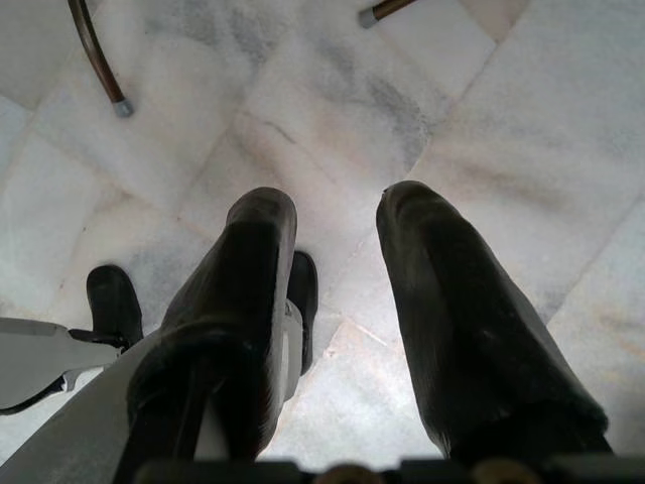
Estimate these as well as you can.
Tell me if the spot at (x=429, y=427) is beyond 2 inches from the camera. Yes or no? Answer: yes
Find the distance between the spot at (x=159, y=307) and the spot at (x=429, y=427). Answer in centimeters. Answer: 63.0 centimeters
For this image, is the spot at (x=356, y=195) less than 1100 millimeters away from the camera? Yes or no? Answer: yes
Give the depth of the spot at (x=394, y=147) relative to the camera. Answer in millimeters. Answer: 651 millimeters
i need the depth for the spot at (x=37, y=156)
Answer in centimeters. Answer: 64.5 centimeters
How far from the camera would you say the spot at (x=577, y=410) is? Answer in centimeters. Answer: 6.3 centimeters
